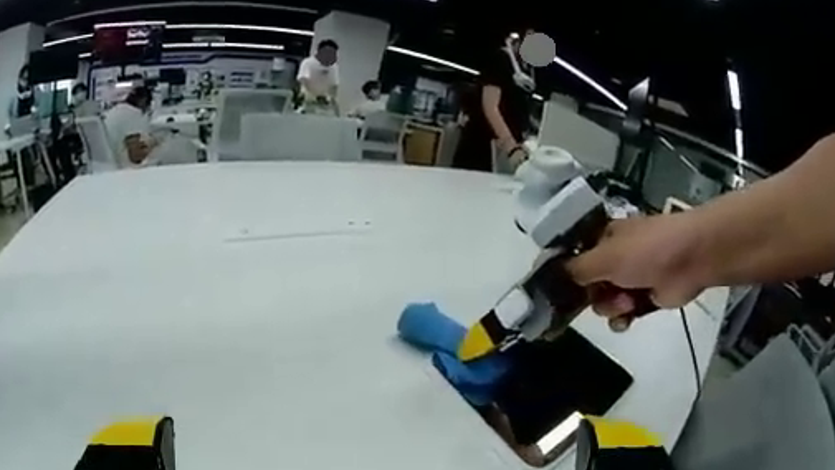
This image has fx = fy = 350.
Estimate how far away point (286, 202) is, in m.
0.747
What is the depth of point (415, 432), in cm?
27.4
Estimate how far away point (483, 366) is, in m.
0.315
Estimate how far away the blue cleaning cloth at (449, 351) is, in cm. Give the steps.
Physical size: about 4.7 cm
Edge pixels: (437, 368), (465, 329)
Size in pixels = sqrt((465 - 437)^2 + (368 - 329)^2) = 48 px
Depth = focal length * physical size / size in pixels = 350 * 4.7 / 48 = 34.3 cm
